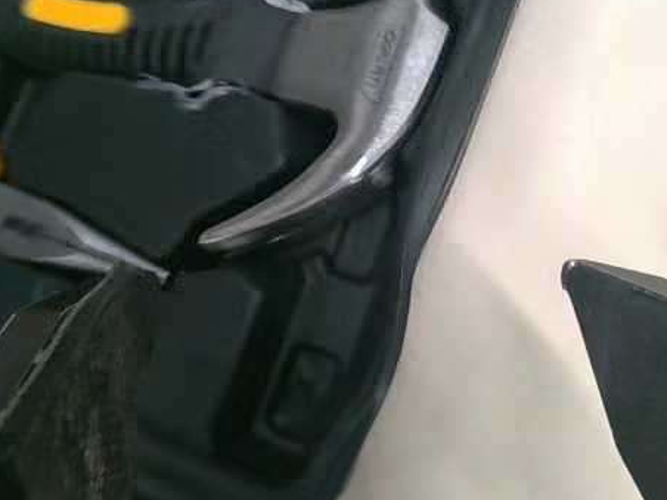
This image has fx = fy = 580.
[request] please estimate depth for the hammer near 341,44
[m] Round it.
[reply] That's 0.13 m.
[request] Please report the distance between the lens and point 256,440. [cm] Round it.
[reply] About 12 cm.
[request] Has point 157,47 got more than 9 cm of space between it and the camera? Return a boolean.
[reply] True
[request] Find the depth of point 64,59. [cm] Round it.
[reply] It's 15 cm away.
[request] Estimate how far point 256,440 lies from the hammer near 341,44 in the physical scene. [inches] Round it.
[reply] It's about 3 in.
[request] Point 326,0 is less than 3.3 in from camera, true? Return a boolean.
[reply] False
